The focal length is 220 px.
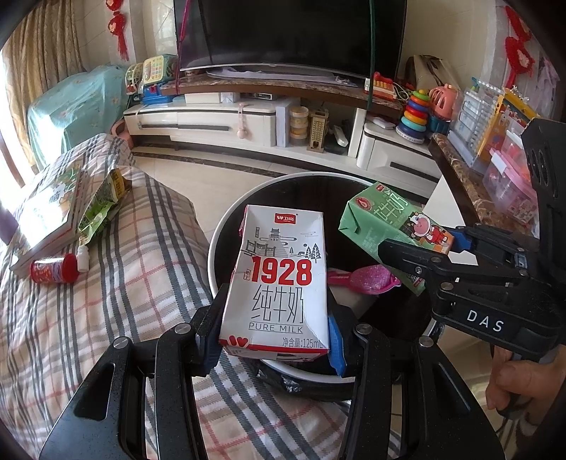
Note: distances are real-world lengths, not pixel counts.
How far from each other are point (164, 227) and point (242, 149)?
0.99 metres

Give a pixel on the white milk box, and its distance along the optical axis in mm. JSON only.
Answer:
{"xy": [279, 279], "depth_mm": 104}

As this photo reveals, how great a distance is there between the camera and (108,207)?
0.668ft

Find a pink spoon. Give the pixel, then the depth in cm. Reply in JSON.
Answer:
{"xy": [364, 278], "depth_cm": 20.8}

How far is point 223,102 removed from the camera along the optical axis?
0.98 meters

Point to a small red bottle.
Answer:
(53, 270)

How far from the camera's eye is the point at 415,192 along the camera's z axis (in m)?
0.89

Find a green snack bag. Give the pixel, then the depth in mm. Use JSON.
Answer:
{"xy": [100, 205], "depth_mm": 207}

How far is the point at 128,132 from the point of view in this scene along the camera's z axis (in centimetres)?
125.4

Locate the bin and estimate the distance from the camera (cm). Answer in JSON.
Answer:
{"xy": [215, 243], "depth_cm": 17.0}

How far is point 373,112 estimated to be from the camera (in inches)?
32.21

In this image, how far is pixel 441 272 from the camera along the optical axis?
0.09 m

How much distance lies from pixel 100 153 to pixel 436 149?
899mm

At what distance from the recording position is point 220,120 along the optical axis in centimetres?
100.1

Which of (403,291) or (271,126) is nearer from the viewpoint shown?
(403,291)

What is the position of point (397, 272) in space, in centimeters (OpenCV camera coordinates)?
(9.3, 3.0, 14.2)

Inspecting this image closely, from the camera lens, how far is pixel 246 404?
11.1 centimetres

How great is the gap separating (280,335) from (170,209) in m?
0.22

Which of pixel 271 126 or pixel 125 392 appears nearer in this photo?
pixel 125 392

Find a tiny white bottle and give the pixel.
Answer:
(82, 254)

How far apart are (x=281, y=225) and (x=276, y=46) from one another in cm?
114.7

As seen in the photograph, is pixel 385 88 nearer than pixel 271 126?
Yes

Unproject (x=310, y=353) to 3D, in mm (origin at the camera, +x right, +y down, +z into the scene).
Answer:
(16, 50, 80)
